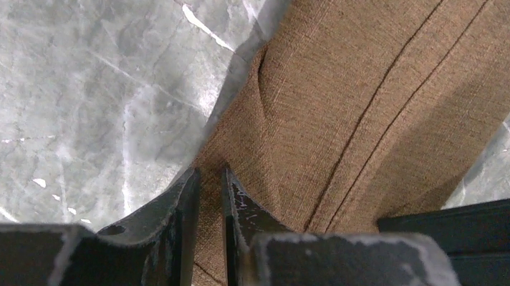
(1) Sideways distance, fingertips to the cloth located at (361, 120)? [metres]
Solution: Right by 0.078 metres.
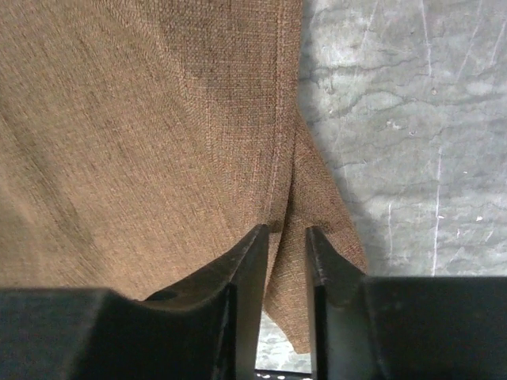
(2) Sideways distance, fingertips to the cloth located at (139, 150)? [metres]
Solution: Left by 0.076 metres.
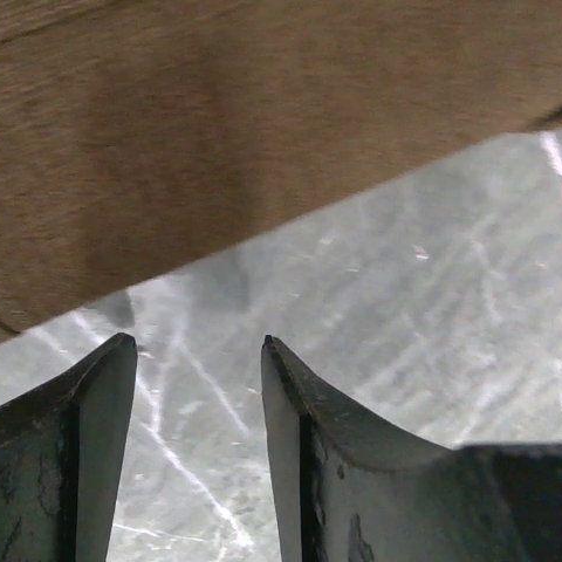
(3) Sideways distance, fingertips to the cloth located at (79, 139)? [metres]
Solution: Left by 0.023 metres.
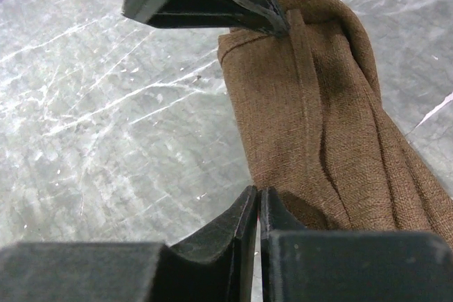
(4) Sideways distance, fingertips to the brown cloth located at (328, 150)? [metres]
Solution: Right by 0.035 metres.
